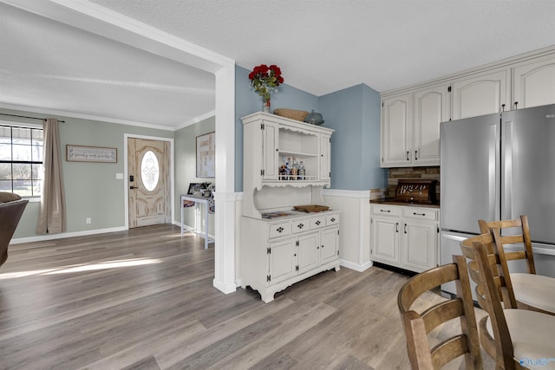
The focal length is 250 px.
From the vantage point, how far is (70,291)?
2689 mm

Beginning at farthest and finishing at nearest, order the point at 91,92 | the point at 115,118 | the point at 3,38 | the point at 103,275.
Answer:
the point at 115,118, the point at 91,92, the point at 103,275, the point at 3,38

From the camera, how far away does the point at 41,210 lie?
471 cm

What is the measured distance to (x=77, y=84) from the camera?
346cm

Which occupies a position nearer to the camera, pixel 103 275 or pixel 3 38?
pixel 3 38

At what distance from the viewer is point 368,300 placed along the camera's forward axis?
98.9 inches

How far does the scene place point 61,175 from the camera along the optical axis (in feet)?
15.9

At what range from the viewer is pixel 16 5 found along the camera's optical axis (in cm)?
167

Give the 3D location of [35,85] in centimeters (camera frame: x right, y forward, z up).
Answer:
(-342, 352, 141)

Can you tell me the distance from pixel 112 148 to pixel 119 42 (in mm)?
3832

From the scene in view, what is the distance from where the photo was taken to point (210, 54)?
2.50 m

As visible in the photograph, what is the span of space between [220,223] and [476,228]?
256cm

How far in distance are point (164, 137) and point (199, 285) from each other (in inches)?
179

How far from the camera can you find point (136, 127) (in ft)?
19.0

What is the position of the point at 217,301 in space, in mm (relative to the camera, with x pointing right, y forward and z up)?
(-601, 2486, -1168)

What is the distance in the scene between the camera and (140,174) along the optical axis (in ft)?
19.9

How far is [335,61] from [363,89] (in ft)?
2.54

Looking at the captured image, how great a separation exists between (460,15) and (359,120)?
147 cm

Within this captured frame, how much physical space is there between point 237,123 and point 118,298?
2.21 metres

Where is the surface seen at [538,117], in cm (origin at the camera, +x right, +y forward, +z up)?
(219, 210, 57)

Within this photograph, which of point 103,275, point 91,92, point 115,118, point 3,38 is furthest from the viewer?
point 115,118

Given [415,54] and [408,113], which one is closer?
[415,54]
